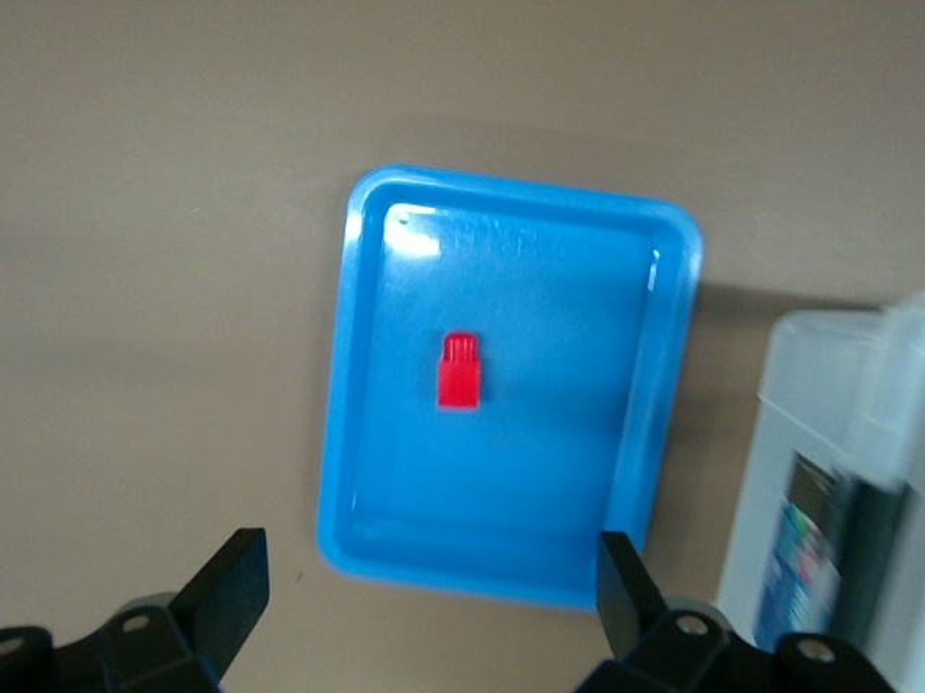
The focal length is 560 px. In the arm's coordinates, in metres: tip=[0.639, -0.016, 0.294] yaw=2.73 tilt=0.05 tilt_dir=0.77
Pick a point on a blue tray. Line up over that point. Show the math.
Blue tray: at (486, 501)
Where the gripper would land: (460, 387)
Gap right in the picture ≈ 0.019 m
Gap up in the picture ≈ -0.108 m
Picture right, in the arm's axes = (cos(yaw), sin(yaw)) = (cos(2.73), sin(2.73)) = (-0.916, 0.400)
Picture up, in the arm's axes = (-sin(yaw), cos(yaw)) = (-0.400, -0.916)
Move = gap right × picture right + gap up × picture up = 0.019 × (-0.916, 0.400) + (-0.108) × (-0.400, -0.916) = (0.026, 0.107) m
Target = tip + move = (0.639, -0.016) + (0.026, 0.107) = (0.665, 0.091) m
Distance to move = √(0.026² + 0.107²) = 0.110 m
Lined up already (within 0.02 m)? 0.110 ≥ 0.02, so no
